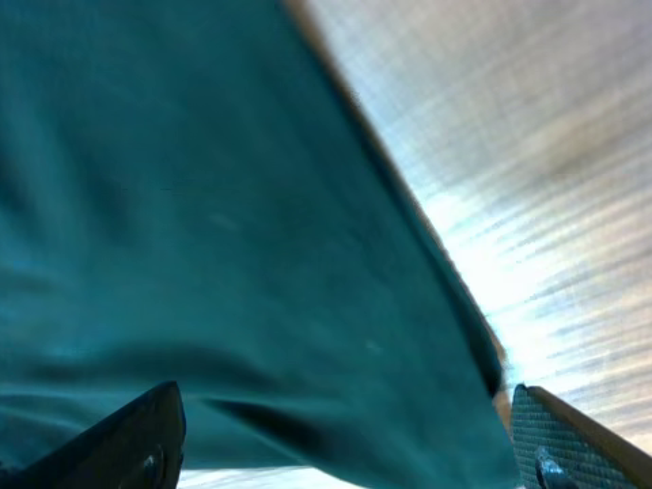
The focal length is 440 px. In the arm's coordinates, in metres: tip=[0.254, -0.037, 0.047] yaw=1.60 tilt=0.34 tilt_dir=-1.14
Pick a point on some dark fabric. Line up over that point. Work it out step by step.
Dark fabric: at (178, 239)
Where the gripper would land: (412, 260)
Gap right in the picture ≈ -0.093 m
Gap up in the picture ≈ -0.011 m (as if seen from straight overhead; perspective puts the point's pixel above the landing spot)
Picture right, in the arm's axes = (cos(yaw), sin(yaw)) = (cos(1.60), sin(1.60)) = (-0.029, 1.000)
Picture up, in the arm's axes = (-sin(yaw), cos(yaw)) = (-1.000, -0.029)
Move = gap right * picture right + gap up * picture up = -0.093 * (-0.029, 1.000) + (-0.011) * (-1.000, -0.029) = (0.014, -0.093) m
New position = tip + move = (0.254, -0.037) + (0.014, -0.093) = (0.268, -0.130) m
Distance to move = sqrt(0.014^2 + (-0.093)^2) = 0.094 m
Already lined up (within 0.02 m)? 0.094 >= 0.02, so no
